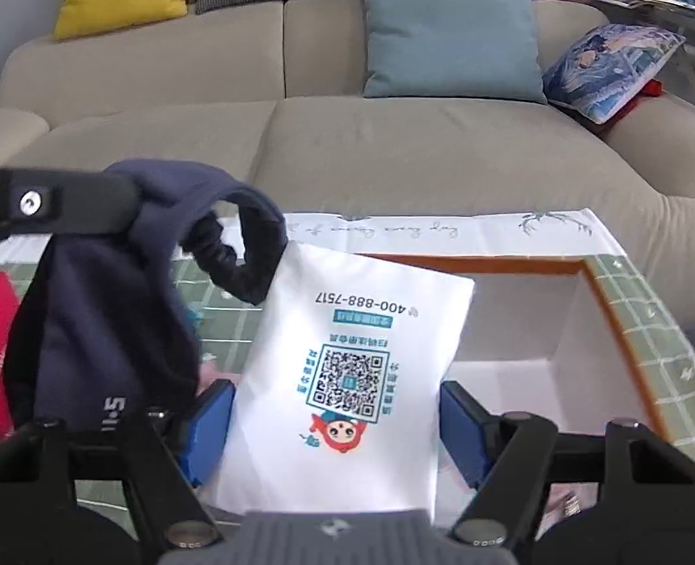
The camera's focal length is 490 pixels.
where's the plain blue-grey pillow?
it's on the sofa, leaning against the backrest.

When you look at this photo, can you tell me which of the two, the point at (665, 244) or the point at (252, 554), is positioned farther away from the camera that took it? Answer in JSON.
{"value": "point at (665, 244)"}

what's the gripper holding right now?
a white printed packet

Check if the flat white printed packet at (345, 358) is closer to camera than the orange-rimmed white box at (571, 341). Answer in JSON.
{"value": true}

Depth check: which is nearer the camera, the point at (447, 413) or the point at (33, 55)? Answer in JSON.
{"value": "point at (447, 413)"}

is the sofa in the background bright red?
no, it's beige

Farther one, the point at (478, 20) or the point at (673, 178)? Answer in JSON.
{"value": "point at (478, 20)"}

